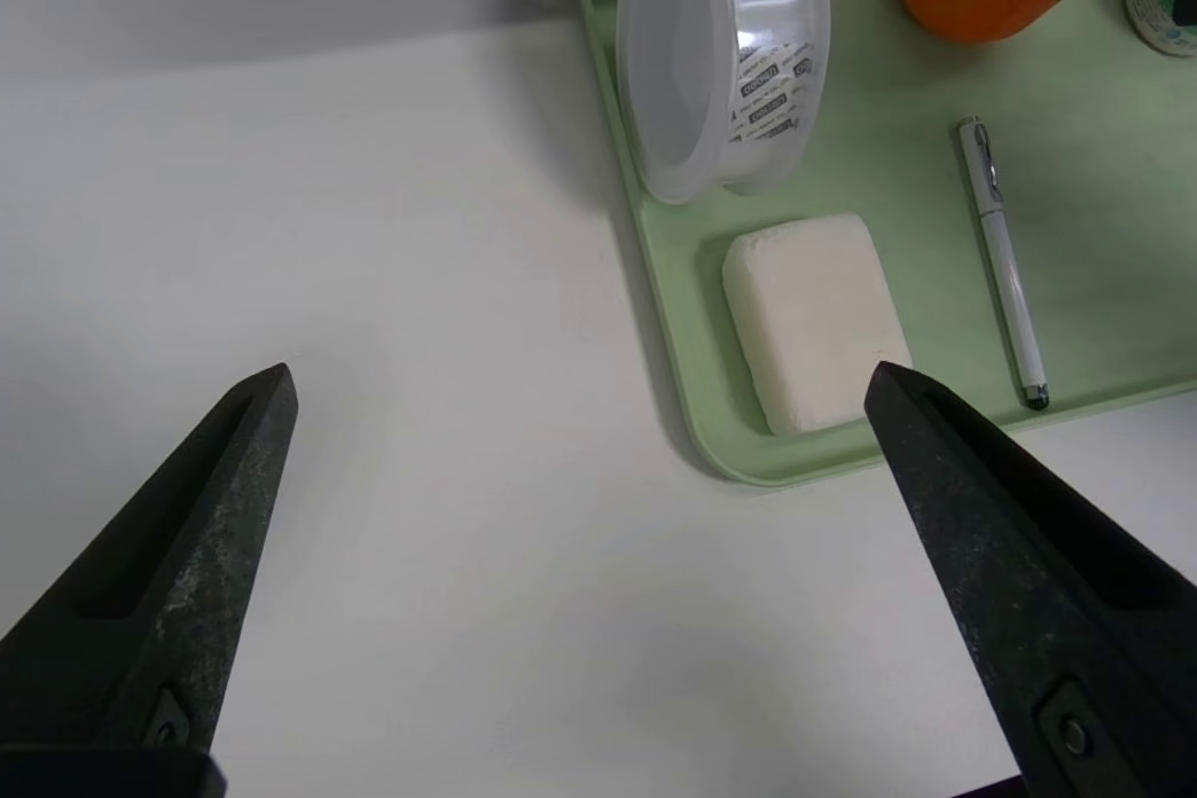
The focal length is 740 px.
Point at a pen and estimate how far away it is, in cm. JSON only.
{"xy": [973, 130], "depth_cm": 34.2}
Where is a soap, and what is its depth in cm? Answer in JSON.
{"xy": [805, 284], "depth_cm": 29.8}
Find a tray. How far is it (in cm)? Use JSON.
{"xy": [1121, 122], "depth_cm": 36.2}
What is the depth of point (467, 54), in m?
0.33
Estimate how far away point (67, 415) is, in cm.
28.5
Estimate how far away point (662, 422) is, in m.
0.31
